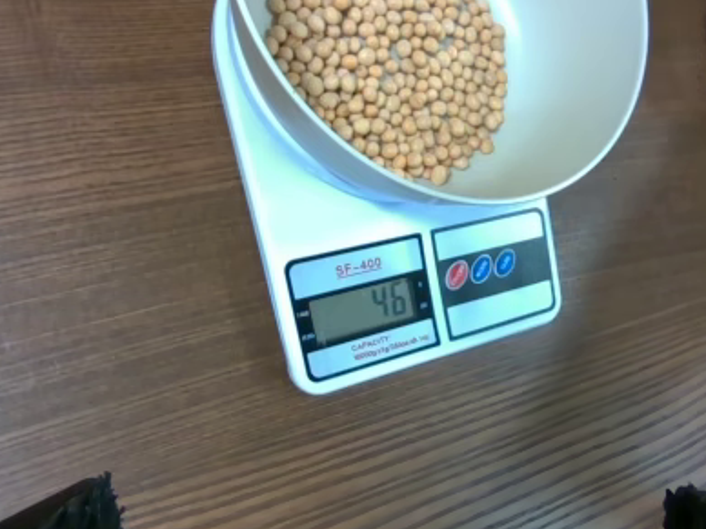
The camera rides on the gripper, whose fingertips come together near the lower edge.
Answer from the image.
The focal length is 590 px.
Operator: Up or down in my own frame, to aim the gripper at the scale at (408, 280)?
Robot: Move the gripper down.
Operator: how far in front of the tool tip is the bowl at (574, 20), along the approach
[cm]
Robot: About 21.9 cm along the axis.
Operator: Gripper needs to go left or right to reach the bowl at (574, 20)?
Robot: Right, as far as I can tell.
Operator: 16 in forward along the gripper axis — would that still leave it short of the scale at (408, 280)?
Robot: no
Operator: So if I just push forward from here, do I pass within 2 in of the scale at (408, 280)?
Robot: yes
